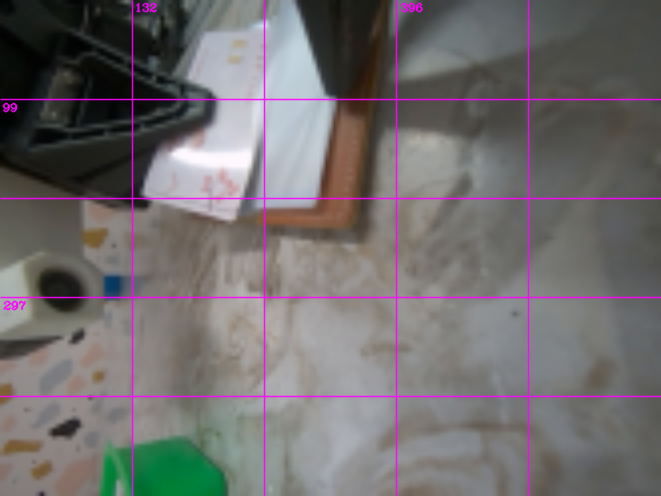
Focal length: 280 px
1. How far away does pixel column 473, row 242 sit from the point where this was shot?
Depth: 6.5 centimetres.
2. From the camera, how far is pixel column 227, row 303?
Depth: 16.6 centimetres.
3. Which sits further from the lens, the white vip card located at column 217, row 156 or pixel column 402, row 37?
Looks like the white vip card located at column 217, row 156.
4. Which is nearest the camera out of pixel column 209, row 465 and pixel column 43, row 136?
That would be pixel column 43, row 136.
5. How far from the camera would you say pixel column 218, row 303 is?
I'd estimate 17.5 centimetres.
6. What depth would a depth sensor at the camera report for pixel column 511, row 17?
Around 6.1 centimetres.
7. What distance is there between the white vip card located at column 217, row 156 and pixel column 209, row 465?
approx 15.1 centimetres
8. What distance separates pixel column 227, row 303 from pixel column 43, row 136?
Best guess: 11.0 centimetres.
